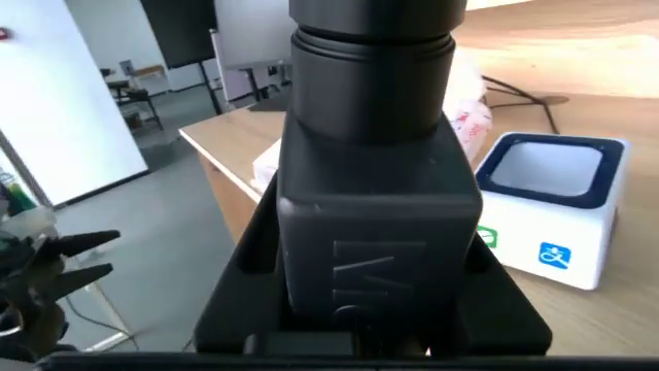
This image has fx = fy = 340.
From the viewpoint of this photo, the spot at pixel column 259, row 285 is 7.6cm away.
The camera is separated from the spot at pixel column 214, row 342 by 6.5cm.
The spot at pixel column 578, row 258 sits 22.4cm from the camera.
